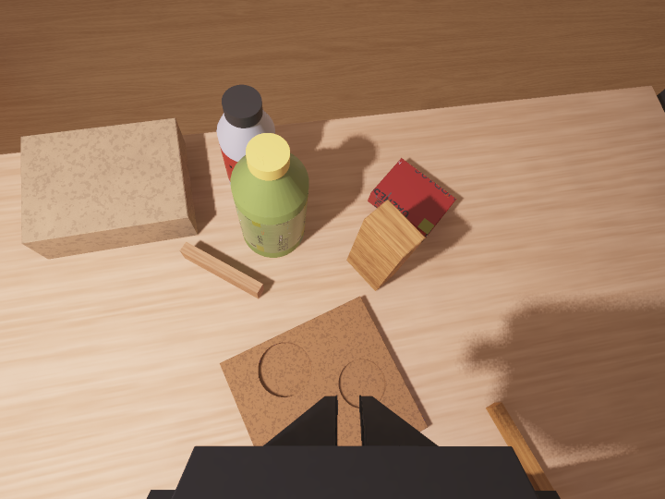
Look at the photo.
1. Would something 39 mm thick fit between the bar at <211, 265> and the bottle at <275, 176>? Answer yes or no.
No.
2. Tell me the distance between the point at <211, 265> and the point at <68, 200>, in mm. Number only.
130
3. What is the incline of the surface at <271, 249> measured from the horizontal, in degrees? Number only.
90
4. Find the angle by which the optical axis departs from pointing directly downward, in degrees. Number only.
19
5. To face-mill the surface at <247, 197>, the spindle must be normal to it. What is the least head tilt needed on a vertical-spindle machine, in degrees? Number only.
59
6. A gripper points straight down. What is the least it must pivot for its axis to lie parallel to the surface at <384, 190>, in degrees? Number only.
90
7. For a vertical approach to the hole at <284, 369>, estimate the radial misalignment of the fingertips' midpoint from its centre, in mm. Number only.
37
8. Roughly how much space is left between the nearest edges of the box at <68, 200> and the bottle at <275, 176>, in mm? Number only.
42
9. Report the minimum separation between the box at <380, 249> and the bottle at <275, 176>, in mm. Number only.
48
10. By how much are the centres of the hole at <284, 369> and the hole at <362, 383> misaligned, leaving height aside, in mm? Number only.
68
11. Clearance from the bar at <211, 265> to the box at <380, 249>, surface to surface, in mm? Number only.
84
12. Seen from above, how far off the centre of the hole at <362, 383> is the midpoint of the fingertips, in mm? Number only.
43
